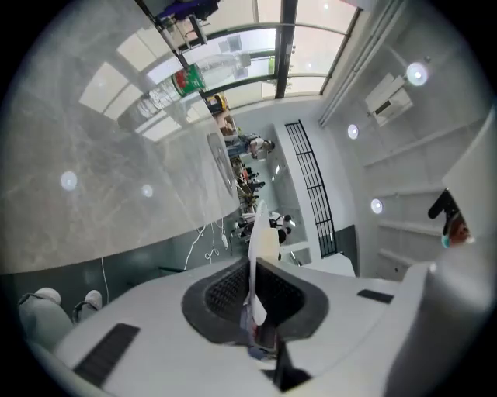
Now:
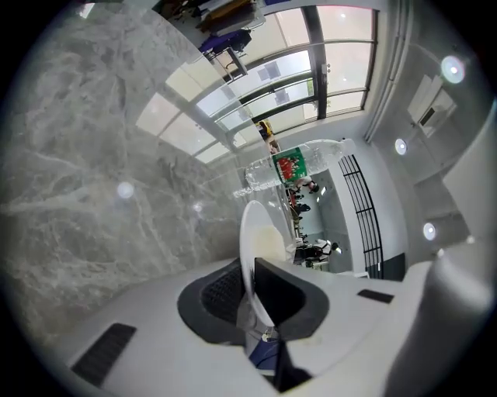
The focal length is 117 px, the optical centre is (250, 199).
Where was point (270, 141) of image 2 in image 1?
[225, 116]
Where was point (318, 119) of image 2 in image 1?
[276, 98]
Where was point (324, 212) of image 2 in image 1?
[279, 189]
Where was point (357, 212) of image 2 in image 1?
[308, 188]
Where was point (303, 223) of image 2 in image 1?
[258, 200]
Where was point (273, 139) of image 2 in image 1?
[228, 115]
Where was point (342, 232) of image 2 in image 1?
[295, 207]
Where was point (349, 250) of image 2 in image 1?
[302, 223]
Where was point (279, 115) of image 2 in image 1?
[236, 89]
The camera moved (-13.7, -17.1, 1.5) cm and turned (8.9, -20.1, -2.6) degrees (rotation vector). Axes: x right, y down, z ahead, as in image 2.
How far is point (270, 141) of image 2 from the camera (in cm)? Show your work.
Same point in image 1: (225, 116)
Lens distortion: too large to triangulate
Depth by eye ≈ 362.6 cm
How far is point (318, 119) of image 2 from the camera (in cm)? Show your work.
Same point in image 1: (276, 98)
Lens distortion: too large to triangulate
Depth by eye ≈ 337.7 cm
